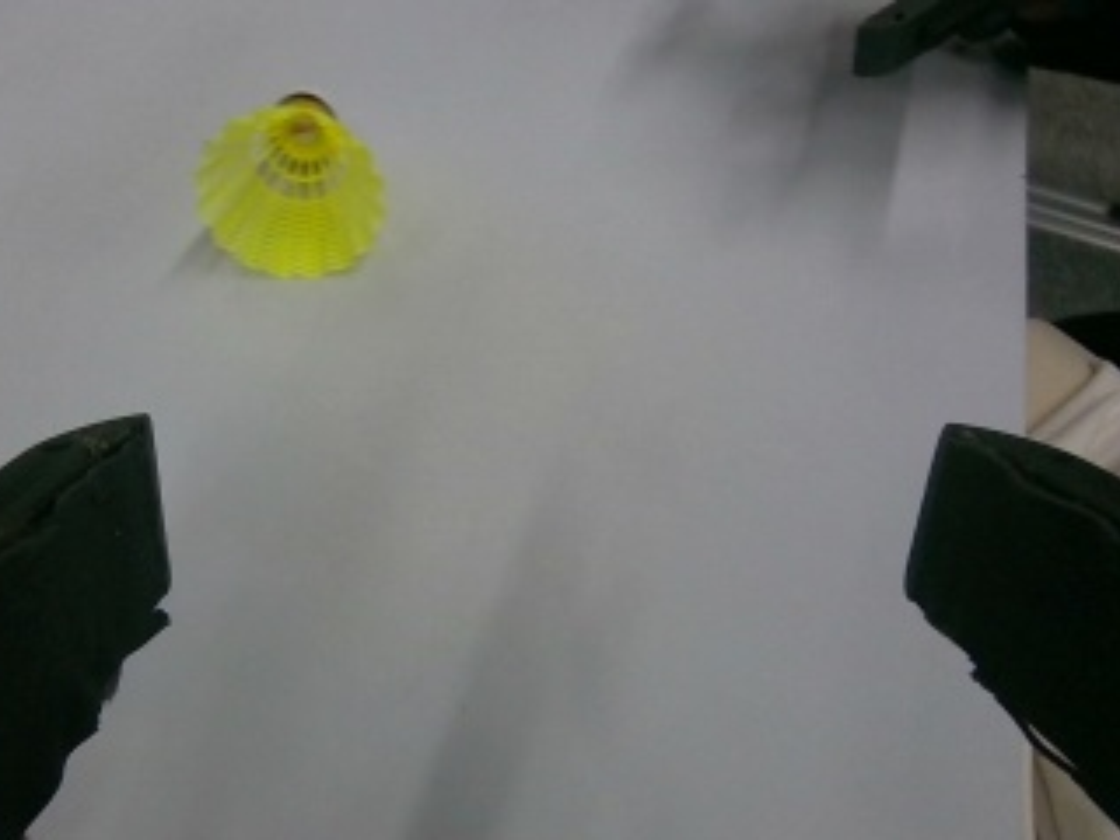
How wide should I open the fingers to get around the shuttlecock located at (292, 194)?
(A) 2.1 cm
(B) 3.7 cm
(C) 6.4 cm
(D) 11.3 cm

C

Range to the shuttlecock located at (292, 194)?
(A) 14.4 cm
(B) 27.0 cm

B

